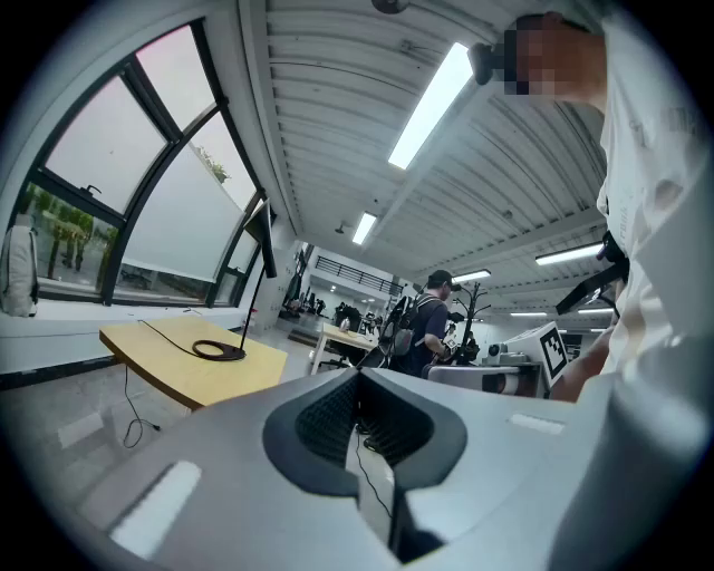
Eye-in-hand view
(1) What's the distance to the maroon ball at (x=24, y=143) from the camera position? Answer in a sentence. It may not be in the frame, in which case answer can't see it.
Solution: can't see it
(2) Which one's further back, the lamp at (x=264, y=236) or the spot at (x=356, y=311)? Answer in a sentence. It may not be in the frame, in which case answer can't see it.
Solution: When the lamp at (x=264, y=236) and the spot at (x=356, y=311) are compared by camera distance, the farther is the spot at (x=356, y=311).
